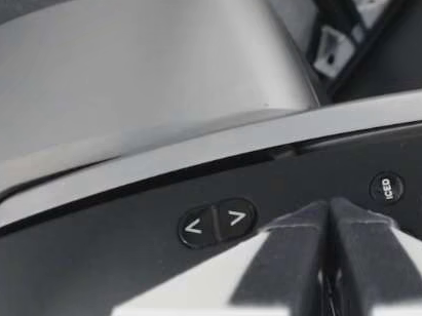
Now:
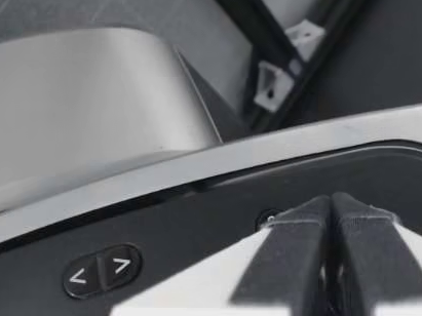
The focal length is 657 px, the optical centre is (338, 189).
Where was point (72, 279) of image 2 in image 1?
[187, 229]
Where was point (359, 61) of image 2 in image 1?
[421, 30]
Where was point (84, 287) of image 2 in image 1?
[199, 237]
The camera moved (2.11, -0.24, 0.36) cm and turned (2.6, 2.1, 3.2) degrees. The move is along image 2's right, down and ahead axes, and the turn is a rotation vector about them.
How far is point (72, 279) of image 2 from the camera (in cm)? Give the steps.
In image 1: (187, 229)
Lens distortion: small
Corrected for the turn = (187, 229) rotated by (-2.6, -2.1, -3.2) degrees = (164, 269)
Shift in x = 164 - 72 = 92 px
Pixels from centre = 164 - 338 = -174 px
Depth = (focal length * move right - pixels from centre * move ahead) / shift = (657 * 2.11 - (-174) * 0.36) / 92 = (1386.27 - (-62.64)) / 92 = 1448.91 / 92 = 15.7 cm
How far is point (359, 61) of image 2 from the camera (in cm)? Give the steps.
In image 1: (421, 30)
Lens distortion: small
Corrected for the turn = (421, 30) rotated by (-2.6, -2.1, -3.2) degrees = (388, 58)
Shift in x = 388 - 359 = 29 px
Pixels from centre = 388 - 338 = 50 px
Depth = (focal length * move right - pixels from centre * move ahead) / shift = (657 * 2.11 - 50 * 0.36) / 29 = (1386.27 - 18) / 29 = 1368.27 / 29 = 47.2 cm
